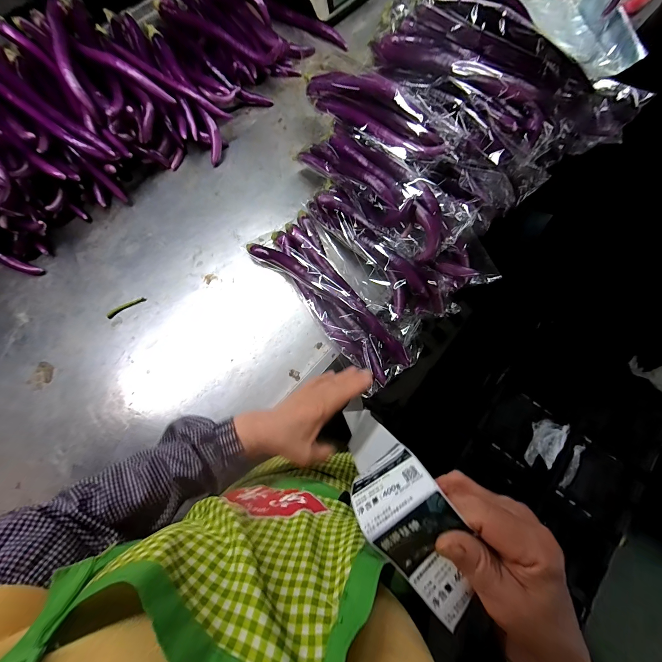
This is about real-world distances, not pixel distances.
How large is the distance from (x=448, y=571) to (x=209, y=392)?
1.541 feet

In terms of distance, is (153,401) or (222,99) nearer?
(153,401)

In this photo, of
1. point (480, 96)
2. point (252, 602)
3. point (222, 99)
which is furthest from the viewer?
point (222, 99)

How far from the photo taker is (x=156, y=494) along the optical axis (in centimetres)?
30.1

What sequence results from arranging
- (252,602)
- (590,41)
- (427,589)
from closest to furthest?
(252,602) → (427,589) → (590,41)

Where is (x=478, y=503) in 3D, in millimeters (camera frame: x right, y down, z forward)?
(102, 120, 199)

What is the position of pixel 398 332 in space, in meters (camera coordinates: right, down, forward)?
(0.128, 0.003, 0.548)

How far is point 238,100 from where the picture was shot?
2.411ft

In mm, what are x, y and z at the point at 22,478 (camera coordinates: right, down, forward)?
(-548, 263, 511)

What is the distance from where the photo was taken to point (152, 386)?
558mm

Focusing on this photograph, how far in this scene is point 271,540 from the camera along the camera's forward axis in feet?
0.793

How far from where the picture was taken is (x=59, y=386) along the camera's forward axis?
550mm

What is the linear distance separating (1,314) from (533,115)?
1050 millimetres

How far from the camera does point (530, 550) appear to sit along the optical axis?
18.1 centimetres

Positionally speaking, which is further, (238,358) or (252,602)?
(238,358)

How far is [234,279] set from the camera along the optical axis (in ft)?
2.004

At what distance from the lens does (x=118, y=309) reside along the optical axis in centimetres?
58.7

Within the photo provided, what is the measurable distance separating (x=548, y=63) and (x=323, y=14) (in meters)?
0.673

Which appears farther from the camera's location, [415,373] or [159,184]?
[415,373]

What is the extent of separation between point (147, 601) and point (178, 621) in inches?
0.87

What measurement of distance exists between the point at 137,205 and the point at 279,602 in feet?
2.603

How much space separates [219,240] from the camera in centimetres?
63.5

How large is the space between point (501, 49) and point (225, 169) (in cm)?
58.4
